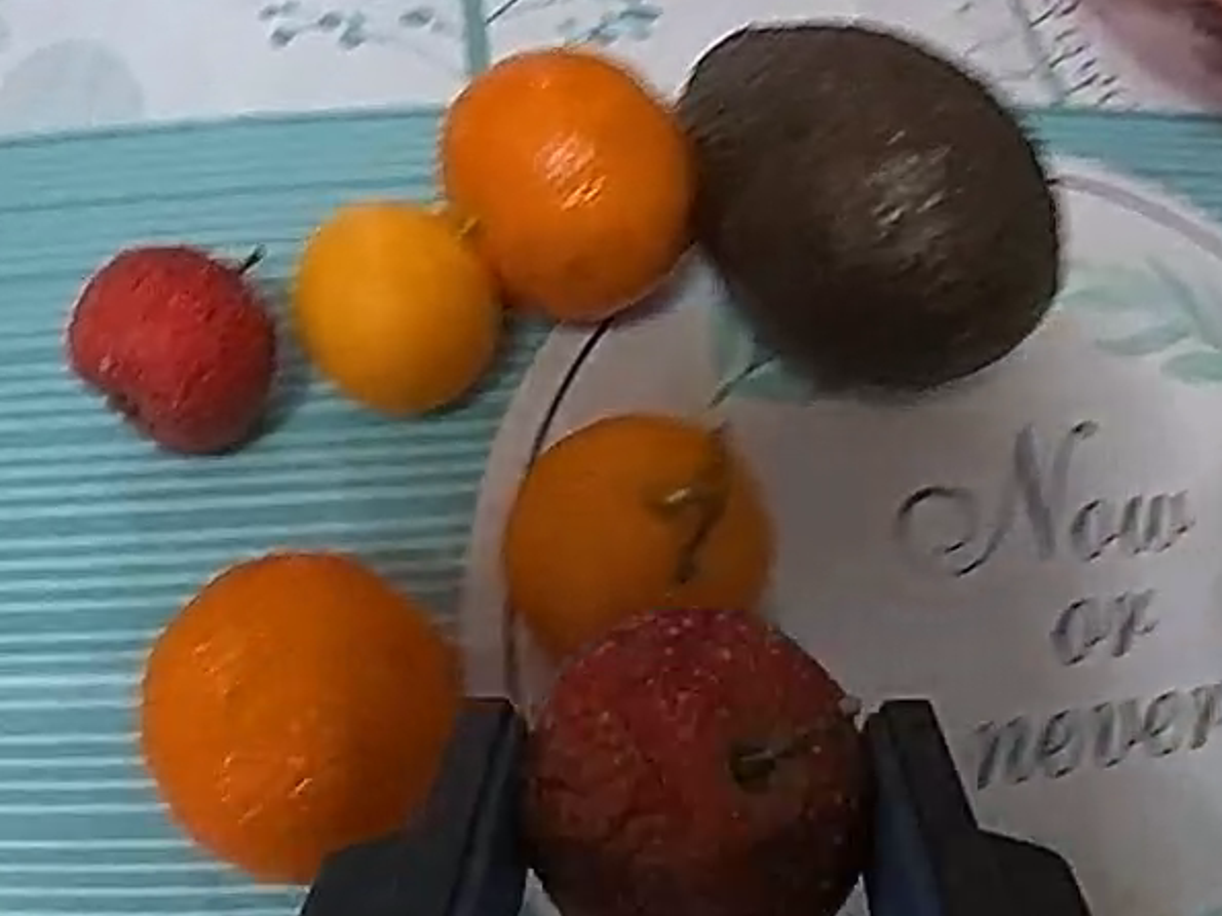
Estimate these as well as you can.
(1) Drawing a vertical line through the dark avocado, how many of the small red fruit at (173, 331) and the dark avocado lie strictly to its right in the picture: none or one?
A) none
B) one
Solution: A)
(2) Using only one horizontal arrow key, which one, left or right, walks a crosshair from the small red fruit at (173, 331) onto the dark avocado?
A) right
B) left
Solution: A)
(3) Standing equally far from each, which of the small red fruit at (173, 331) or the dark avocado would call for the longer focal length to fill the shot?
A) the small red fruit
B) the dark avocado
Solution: A)
